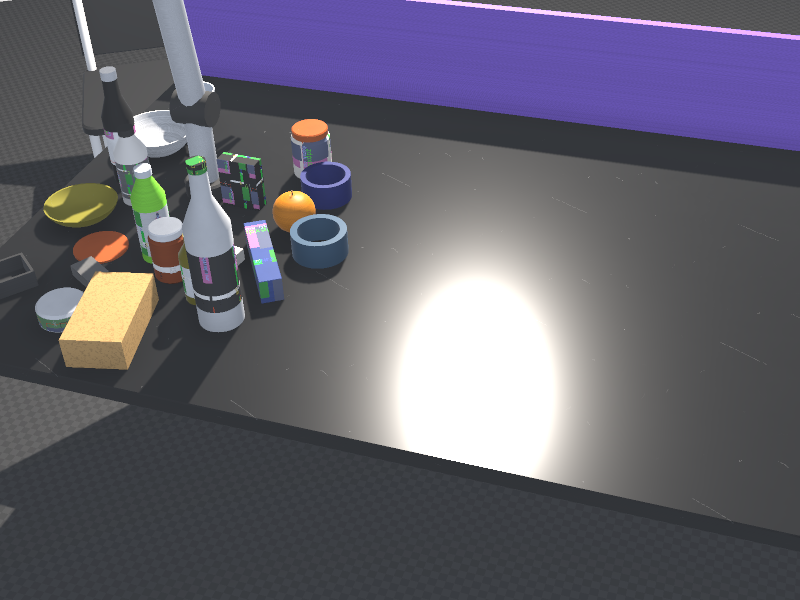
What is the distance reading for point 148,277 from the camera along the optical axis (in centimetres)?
183.7

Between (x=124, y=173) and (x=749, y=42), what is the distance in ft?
3.964

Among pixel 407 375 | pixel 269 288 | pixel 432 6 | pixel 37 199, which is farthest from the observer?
pixel 37 199

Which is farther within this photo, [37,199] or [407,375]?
[37,199]

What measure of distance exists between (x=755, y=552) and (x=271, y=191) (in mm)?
1358

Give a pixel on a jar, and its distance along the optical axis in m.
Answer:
[166, 248], 1.863 m

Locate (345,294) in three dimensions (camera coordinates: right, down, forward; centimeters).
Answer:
(-9.3, -0.9, 187.6)

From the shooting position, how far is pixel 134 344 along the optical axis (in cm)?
176.6

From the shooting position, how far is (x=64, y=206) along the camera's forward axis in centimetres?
210.8

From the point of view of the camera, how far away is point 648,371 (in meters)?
1.697

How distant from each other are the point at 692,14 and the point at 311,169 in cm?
321.7

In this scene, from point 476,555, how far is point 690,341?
969 millimetres

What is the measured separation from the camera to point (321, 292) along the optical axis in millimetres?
1883

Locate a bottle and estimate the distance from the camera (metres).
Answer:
(127, 158), 2.053 metres

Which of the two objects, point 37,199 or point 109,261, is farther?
point 37,199

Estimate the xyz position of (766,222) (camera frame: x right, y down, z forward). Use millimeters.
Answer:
(665, -141, 2005)

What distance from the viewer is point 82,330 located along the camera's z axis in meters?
1.732

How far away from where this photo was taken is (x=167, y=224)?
187.6 centimetres

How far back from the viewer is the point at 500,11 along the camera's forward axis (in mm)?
2225
